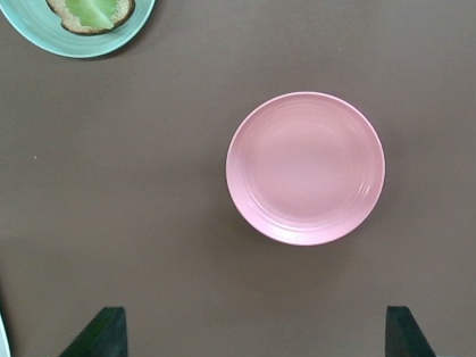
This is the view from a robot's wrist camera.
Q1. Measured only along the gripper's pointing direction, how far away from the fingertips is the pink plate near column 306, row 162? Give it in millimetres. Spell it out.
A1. Four hundred seven millimetres.

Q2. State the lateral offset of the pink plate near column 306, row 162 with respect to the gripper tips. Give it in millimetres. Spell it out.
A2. Right thirty-six millimetres.

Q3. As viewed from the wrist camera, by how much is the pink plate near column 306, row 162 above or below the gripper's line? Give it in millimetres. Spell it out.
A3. Up twelve millimetres.

